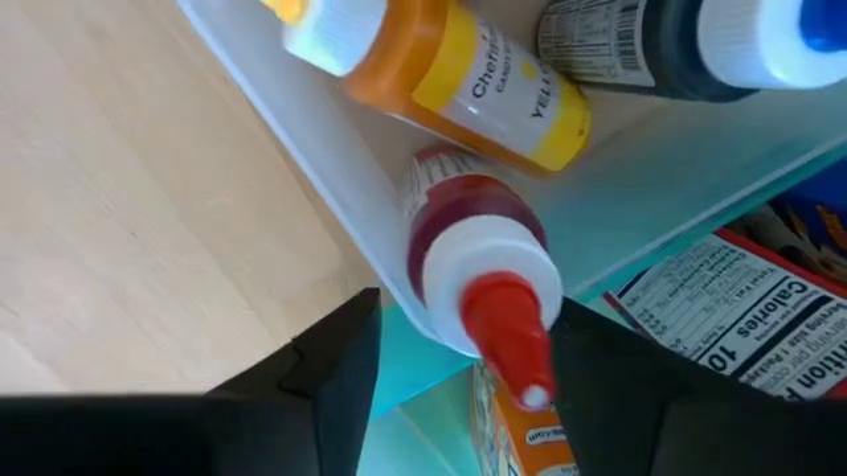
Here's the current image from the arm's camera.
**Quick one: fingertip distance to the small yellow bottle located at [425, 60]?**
approx. 7 centimetres

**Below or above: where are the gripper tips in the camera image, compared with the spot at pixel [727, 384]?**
above

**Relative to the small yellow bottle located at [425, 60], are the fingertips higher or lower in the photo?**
lower

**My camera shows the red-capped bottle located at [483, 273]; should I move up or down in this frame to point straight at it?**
up

